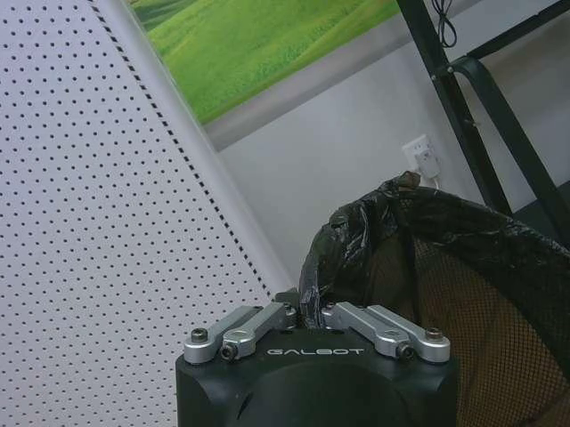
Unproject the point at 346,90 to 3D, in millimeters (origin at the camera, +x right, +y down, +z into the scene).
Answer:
(173, -374, 1010)

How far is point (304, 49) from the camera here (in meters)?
0.979

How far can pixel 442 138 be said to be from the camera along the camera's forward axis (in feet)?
3.483

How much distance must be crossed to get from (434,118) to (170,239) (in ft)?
2.894

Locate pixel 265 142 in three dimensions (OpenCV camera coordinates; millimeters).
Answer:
(-59, -223, 1017)

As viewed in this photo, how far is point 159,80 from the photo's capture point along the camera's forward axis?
1.624ft

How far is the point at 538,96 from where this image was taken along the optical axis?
106.5 cm

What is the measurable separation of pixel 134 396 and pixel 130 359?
0.062 meters

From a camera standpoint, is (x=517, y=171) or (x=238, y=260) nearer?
(x=238, y=260)

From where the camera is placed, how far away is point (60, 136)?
469mm

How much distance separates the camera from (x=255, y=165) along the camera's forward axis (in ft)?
3.368

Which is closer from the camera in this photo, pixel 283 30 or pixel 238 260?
pixel 238 260

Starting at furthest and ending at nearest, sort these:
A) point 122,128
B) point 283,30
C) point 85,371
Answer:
point 283,30 > point 85,371 > point 122,128

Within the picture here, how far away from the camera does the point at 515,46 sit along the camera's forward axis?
102.1cm

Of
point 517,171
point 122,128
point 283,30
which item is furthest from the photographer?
point 517,171

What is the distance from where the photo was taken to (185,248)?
0.514 m

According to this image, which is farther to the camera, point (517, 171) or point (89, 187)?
point (517, 171)

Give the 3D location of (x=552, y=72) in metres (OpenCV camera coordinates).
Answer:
(0.809, -0.448, 1.055)

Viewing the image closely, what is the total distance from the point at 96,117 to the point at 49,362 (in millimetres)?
367

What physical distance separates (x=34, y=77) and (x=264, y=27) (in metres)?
0.669

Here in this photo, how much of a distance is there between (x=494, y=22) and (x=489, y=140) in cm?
33.9

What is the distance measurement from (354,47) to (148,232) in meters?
0.805

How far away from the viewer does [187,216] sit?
505 mm
